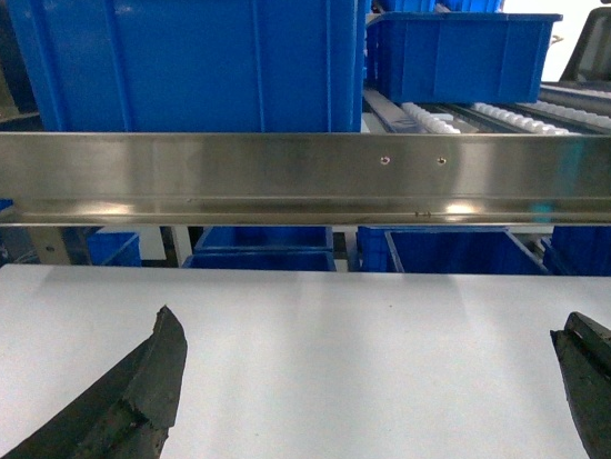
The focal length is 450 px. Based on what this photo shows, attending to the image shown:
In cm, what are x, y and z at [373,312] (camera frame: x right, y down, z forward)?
(7.6, 9.3, 49.4)

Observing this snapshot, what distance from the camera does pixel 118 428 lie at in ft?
0.27

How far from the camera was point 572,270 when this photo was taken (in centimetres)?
95.2

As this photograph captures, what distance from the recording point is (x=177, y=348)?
10.0cm

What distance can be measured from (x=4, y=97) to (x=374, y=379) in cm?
55.4

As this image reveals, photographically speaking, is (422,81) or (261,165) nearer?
(261,165)

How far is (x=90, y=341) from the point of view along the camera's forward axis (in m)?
0.47

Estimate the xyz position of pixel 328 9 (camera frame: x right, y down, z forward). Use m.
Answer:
(0.021, -0.200, 0.408)

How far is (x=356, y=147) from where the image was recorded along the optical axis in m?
0.45

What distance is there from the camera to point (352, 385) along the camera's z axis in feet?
1.35

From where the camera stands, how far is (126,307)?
0.52m

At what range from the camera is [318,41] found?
423 mm

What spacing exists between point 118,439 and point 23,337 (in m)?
0.48

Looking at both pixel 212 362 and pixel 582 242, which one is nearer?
pixel 212 362

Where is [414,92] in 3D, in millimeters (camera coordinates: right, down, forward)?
(228, -285, 924)

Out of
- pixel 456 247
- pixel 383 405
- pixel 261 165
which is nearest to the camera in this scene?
pixel 383 405

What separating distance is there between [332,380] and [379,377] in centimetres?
4.4

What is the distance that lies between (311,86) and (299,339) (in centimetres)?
25.5

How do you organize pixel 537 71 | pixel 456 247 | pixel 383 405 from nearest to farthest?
pixel 383 405 < pixel 537 71 < pixel 456 247

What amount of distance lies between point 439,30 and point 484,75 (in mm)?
133

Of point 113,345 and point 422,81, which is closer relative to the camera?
point 113,345

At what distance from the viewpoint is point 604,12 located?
1756 mm
